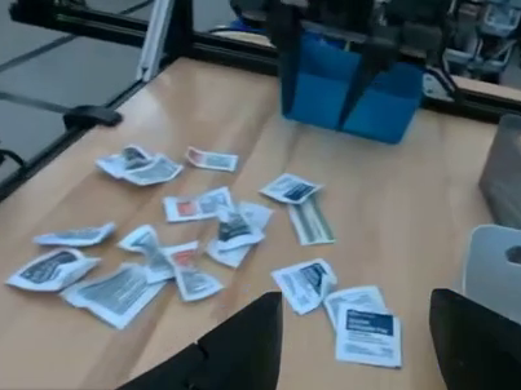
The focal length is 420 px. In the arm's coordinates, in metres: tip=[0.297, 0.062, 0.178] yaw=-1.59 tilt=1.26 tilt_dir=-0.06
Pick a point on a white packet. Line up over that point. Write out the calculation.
White packet: pixel (115, 295)
Spot straight below the gripper: below the image
Error right in the image ≈ -0.141 m
Error up in the image ≈ 0.140 m
Image right, in the arm's axes = (cos(yaw), sin(yaw)) = (cos(-1.59), sin(-1.59)) = (-0.019, -1.000)
Image up, in the arm's axes = (-sin(yaw), cos(yaw)) = (1.000, -0.019)
Move = error right × image right + error up × image up = -0.141 × (-0.019, -1.000) + 0.140 × (1.000, -0.019) = (0.143, 0.138) m
New position = tip + move = (0.297, 0.062) + (0.143, 0.138) = (0.440, 0.200) m
Length of the move = √(0.143² + 0.138²) = 0.199 m
Lined up already (within 0.02 m)? 0.199 ≥ 0.02, so no
